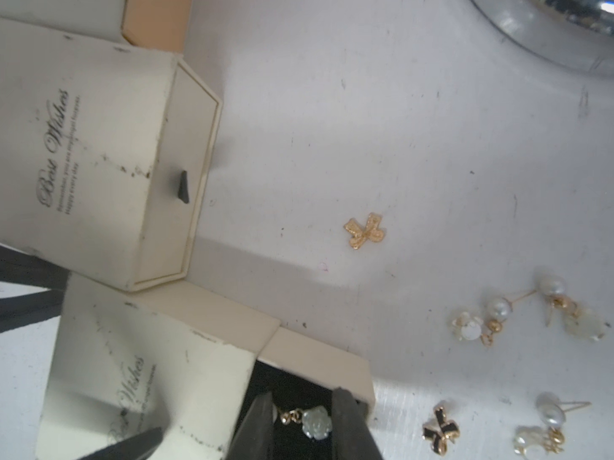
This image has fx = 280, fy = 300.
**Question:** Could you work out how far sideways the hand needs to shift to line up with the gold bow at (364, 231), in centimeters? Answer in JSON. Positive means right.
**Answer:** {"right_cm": 3}

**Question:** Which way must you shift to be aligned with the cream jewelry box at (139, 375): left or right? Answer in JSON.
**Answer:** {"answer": "left"}

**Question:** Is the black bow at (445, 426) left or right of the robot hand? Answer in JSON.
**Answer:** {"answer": "right"}

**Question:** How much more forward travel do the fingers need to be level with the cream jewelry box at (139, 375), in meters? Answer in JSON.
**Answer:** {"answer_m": 0.01}

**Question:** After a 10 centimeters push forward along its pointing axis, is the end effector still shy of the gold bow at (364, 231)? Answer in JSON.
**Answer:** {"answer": false}

